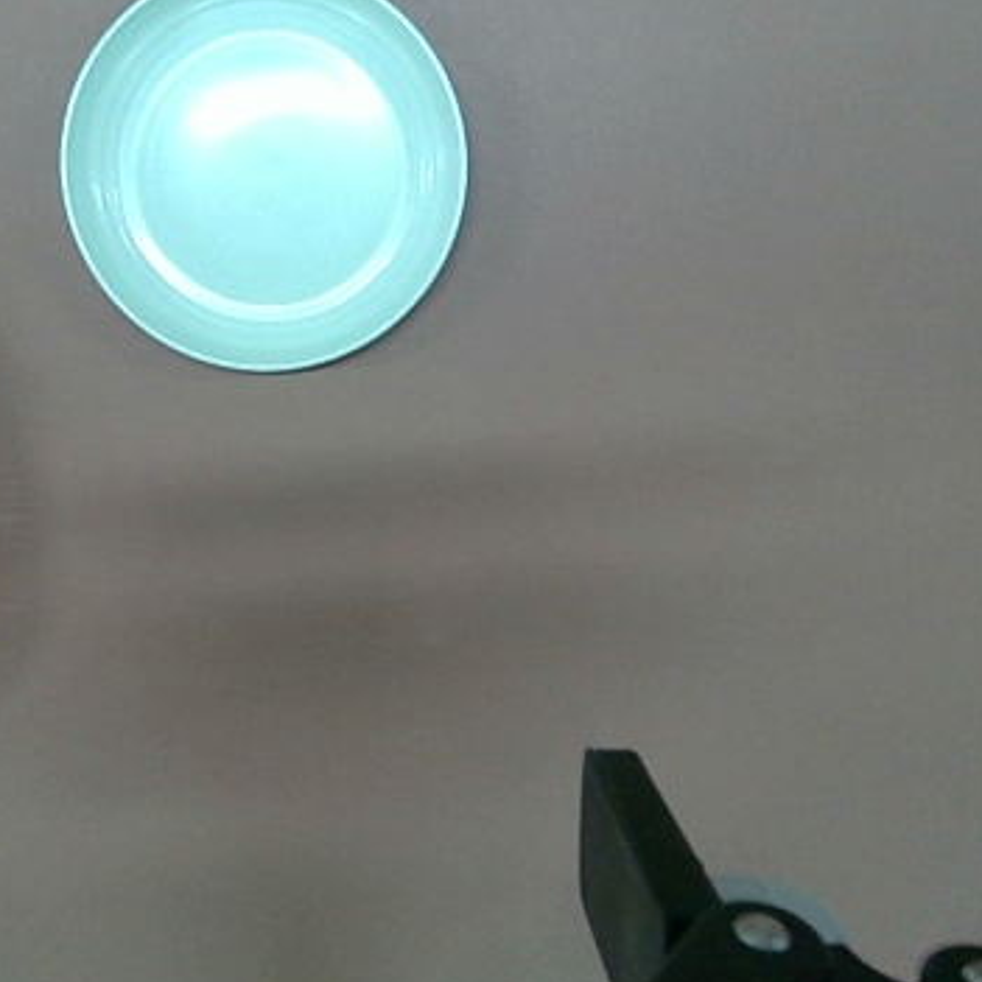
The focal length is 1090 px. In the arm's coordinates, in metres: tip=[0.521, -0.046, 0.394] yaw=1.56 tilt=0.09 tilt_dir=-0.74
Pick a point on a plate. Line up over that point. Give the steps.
Plate: pixel (264, 141)
Going straight down, the gripper lands at: (362, 360)
Offset right in the image ≈ -0.046 m
Offset up in the image ≈ 0.112 m
Image right, in the arm's axes = (cos(yaw), sin(yaw)) = (cos(1.56), sin(1.56)) = (0.011, 1.000)
Image up, in the arm's axes = (-sin(yaw), cos(yaw)) = (-1.000, 0.011)
Move = offset right × image right + offset up × image up = -0.046 × (0.011, 1.000) + 0.112 × (-1.000, 0.011) = (-0.113, -0.045) m
New position = tip + move = (0.521, -0.046) + (-0.113, -0.045) = (0.408, -0.091) m
Distance to move = √((-0.113)² + (-0.045)²) = 0.122 m
Already lined up (within 0.02 m)? 0.122 ≥ 0.02, so no
